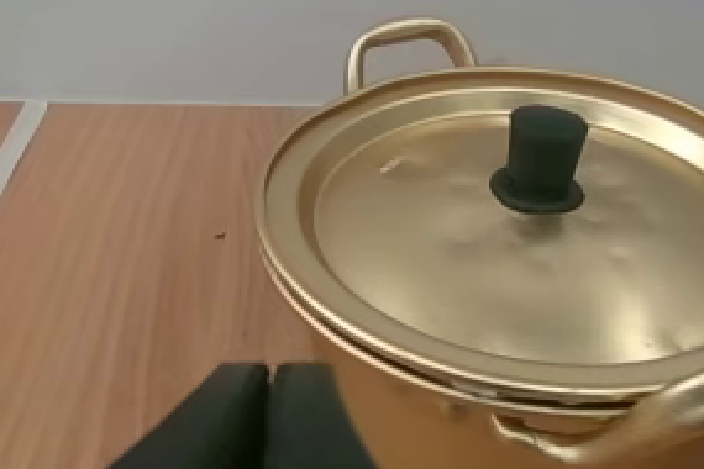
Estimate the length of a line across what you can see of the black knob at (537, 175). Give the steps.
Physical size ~ 3.2 cm
Edges: (536, 214), (540, 105)
Size in pixels = sqrt((540 - 536)**2 + (214 - 105)**2) = 109 px
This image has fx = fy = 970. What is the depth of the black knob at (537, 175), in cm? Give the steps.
Depth = focal length * physical size / size in pixels = 970 * 3.2 / 109 = 28.5 cm
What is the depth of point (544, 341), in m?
0.241
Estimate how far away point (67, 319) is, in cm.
35.0
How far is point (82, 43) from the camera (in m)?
0.479
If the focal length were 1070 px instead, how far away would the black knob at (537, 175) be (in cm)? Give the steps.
Depth = focal length * physical size / size in pixels = 1070 * 3.2 / 109 = 31.4 cm
